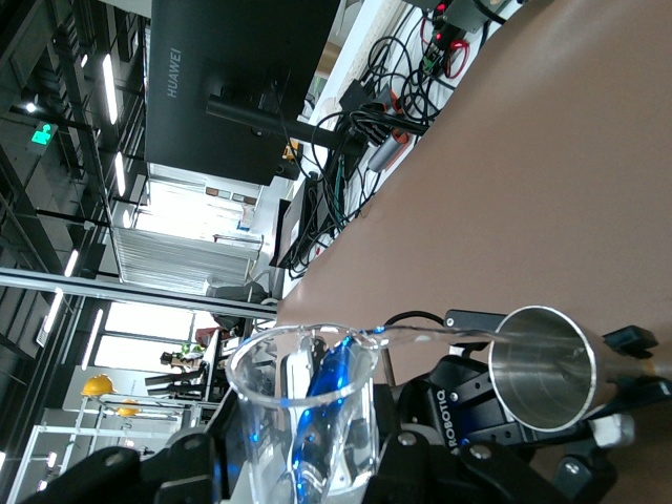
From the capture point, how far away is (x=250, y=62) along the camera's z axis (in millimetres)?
798

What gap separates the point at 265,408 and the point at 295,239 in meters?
0.978

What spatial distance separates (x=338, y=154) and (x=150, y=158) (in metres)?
0.470

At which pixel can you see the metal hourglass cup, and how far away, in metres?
[541,366], 0.171 metres

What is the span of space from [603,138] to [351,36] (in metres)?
1.018

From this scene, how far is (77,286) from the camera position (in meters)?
1.139

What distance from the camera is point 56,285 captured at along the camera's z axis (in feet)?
3.682

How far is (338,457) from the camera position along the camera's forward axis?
0.135 m

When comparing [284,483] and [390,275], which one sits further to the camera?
[390,275]

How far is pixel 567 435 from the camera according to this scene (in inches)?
6.99

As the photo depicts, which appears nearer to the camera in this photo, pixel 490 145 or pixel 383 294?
pixel 490 145

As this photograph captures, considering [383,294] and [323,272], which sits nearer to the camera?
[383,294]

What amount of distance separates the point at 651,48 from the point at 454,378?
27.9cm

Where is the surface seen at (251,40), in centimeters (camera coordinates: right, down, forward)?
(-16.5, -40.5, 76.6)

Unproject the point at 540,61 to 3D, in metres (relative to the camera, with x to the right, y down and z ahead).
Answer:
(0.198, -0.188, 0.395)

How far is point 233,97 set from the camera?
2.789ft

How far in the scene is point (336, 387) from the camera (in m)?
0.161

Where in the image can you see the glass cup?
(303, 405)

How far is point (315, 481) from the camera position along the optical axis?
13.4 cm
